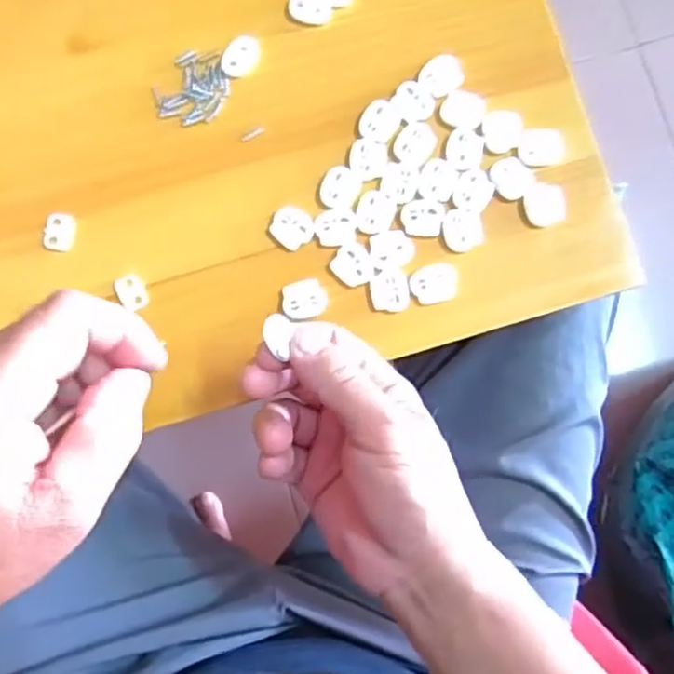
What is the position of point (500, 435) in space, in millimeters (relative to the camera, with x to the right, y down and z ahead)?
(98, 59, 414)

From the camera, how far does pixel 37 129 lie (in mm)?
376

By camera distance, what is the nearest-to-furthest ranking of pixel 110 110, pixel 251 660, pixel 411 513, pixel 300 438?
pixel 411 513 → pixel 300 438 → pixel 110 110 → pixel 251 660

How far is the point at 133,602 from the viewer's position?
0.448 m

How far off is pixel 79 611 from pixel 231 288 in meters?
0.237

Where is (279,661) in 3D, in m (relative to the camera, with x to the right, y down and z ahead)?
(-0.034, 0.192, 0.410)

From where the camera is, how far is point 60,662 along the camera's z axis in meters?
0.413

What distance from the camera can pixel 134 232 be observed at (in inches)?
14.68

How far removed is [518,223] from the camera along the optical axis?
1.220 feet

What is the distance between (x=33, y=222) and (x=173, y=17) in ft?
0.447

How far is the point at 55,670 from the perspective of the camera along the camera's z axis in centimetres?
41.2

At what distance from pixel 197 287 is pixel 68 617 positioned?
0.766 ft

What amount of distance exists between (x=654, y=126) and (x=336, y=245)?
750mm

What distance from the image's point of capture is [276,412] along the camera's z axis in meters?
0.321

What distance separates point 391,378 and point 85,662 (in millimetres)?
265

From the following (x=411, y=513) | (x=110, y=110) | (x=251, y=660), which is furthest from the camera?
(x=251, y=660)

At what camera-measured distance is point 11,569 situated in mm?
230

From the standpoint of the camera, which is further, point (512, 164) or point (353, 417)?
point (512, 164)

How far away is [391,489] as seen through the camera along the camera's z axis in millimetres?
285

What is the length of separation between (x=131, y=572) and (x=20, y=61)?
320mm

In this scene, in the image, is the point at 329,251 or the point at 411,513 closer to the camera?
the point at 411,513

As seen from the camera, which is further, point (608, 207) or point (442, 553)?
point (608, 207)

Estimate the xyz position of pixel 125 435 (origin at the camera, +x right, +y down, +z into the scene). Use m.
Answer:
(-0.078, 0.036, 0.256)
